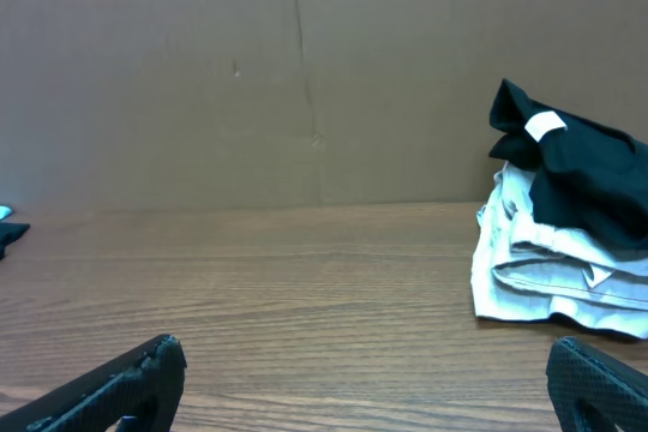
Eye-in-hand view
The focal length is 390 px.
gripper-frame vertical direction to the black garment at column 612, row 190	down
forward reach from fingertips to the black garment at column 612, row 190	20.7 cm
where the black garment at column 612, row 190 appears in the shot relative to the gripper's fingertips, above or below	above
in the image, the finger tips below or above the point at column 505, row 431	above
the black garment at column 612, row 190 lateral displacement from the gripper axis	right: 18.9 cm
